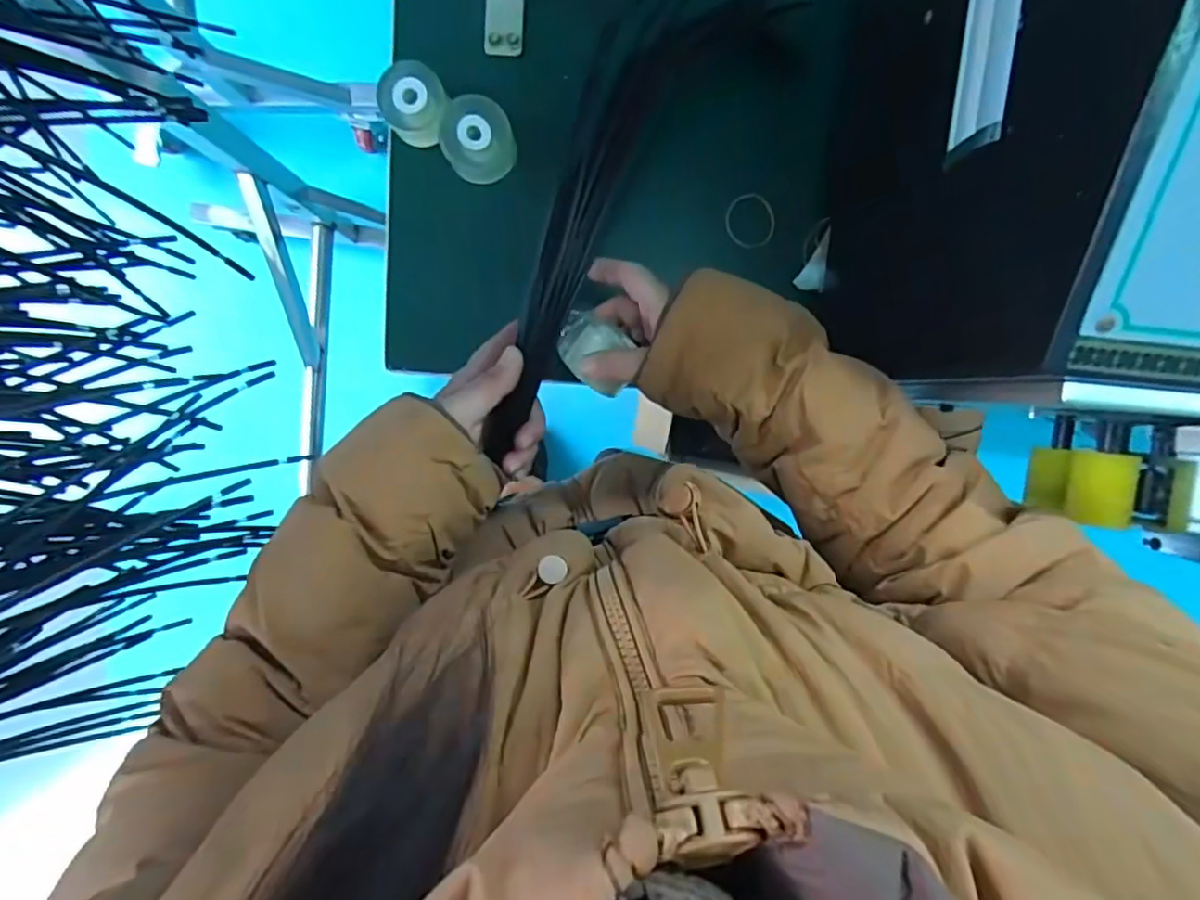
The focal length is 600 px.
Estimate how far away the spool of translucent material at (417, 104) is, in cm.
47.2
